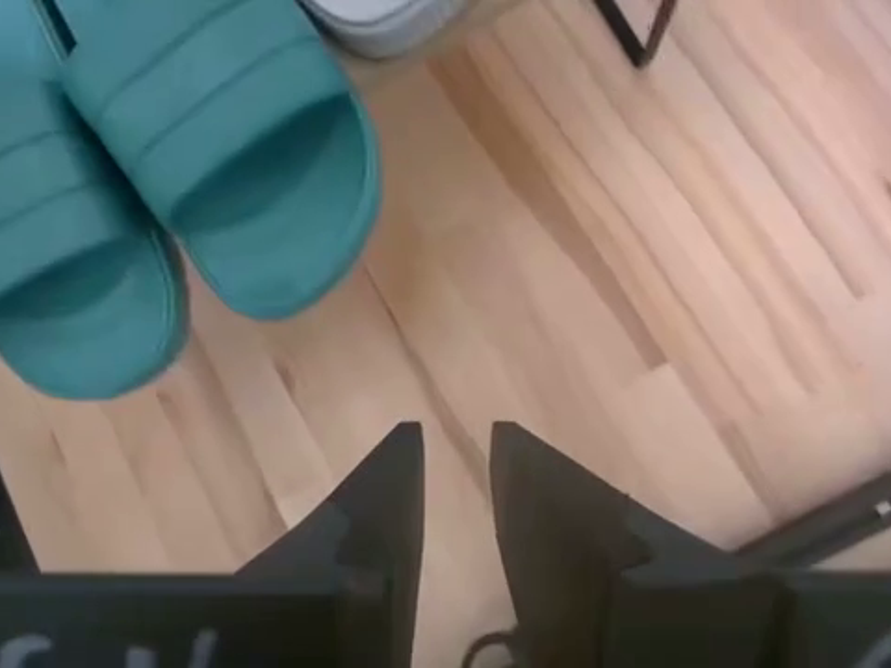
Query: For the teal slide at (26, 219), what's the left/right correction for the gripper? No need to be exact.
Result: Left by 0.17 m
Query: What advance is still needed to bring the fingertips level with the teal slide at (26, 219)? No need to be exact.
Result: 0.15 m
